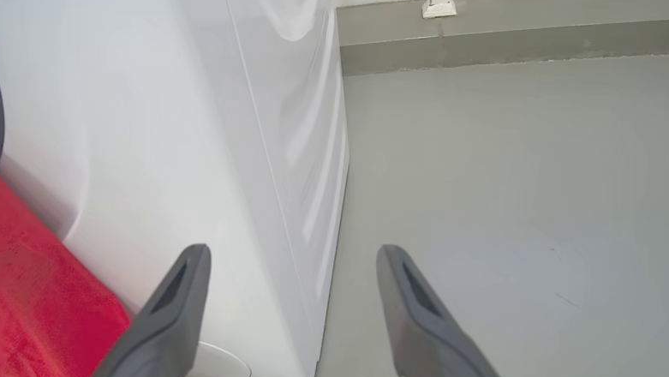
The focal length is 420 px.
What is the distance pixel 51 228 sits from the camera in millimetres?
283

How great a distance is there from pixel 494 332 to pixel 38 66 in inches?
18.58

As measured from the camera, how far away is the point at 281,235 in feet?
1.003

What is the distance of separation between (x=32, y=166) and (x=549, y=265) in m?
0.537

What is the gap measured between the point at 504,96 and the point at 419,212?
34.0cm

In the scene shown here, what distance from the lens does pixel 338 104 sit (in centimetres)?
56.2

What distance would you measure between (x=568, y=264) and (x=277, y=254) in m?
0.390

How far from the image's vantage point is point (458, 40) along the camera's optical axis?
2.817 feet

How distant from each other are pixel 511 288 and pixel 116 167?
1.469 feet

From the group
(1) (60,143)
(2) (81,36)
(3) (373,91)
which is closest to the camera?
(2) (81,36)

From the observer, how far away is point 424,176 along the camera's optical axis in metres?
0.665

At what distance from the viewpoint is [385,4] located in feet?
3.269

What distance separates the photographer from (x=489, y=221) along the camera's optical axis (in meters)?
0.587

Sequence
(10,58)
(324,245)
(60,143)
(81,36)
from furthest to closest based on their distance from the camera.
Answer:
(324,245), (60,143), (10,58), (81,36)

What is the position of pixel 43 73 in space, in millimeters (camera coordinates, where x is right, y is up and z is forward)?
(-154, 61, 203)

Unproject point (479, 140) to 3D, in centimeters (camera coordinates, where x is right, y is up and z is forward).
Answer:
(23.3, 7.5, 71.7)

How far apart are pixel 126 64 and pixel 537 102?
757 millimetres

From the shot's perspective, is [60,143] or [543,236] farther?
[543,236]

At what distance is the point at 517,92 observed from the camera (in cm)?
81.1

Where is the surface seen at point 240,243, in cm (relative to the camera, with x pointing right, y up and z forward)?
(-5.9, -3.5, 25.6)

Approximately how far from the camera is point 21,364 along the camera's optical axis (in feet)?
1.034

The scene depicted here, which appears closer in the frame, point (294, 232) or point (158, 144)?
point (158, 144)
